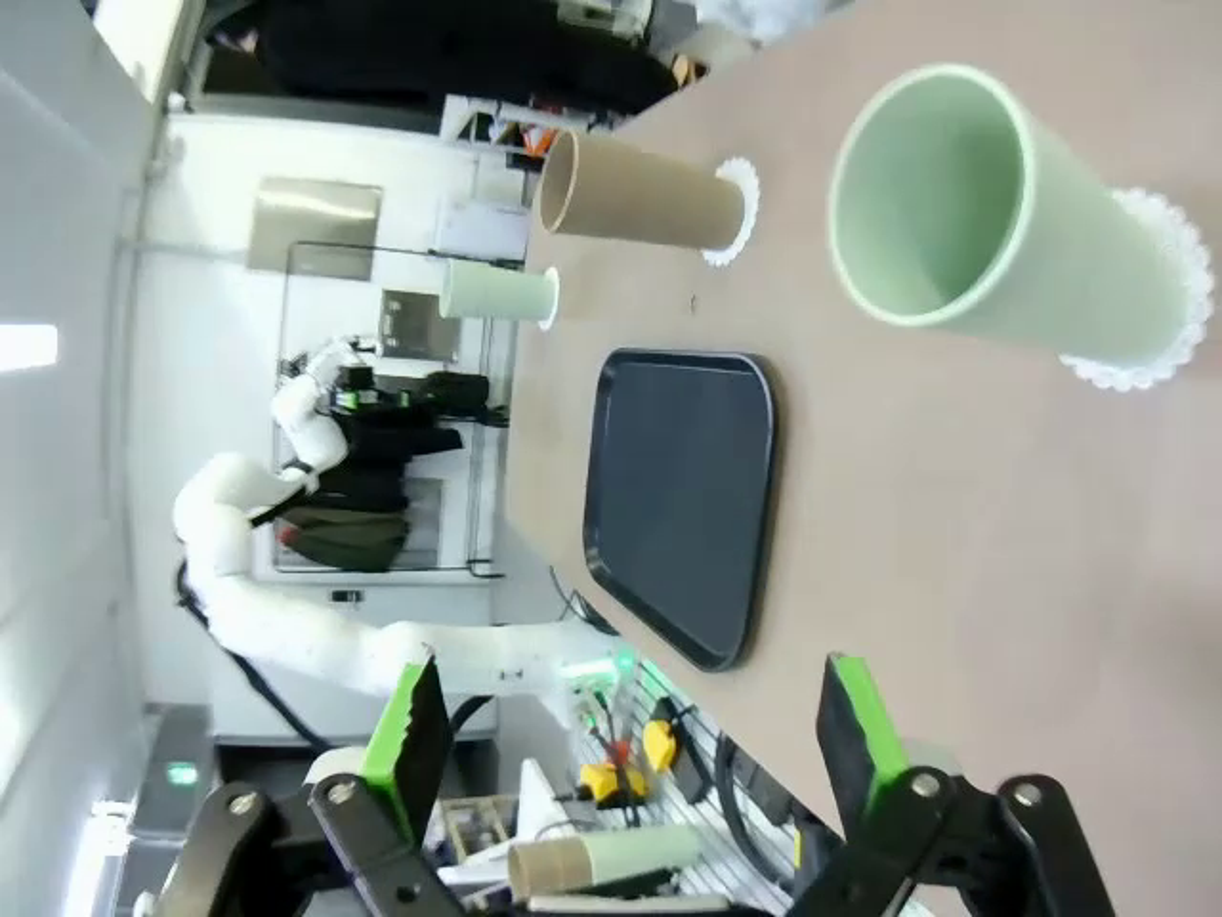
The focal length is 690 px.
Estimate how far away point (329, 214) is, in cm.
375.3
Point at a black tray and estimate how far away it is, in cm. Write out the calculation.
Location: (684, 421)
Edges: (666, 641), (690, 353)
Span in pixels = sqrt((690 - 666)^2 + (641 - 353)^2) = 289 px
Physical span ≈ 26.4 cm
Depth = focal length * physical span / span in pixels = 690 * 26.4 / 289 = 63.0 cm
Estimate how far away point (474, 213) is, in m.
3.91
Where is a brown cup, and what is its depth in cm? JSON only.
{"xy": [604, 190], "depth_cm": 49.1}
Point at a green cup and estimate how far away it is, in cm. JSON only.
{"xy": [969, 224], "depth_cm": 24.5}
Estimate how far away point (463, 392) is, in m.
4.05
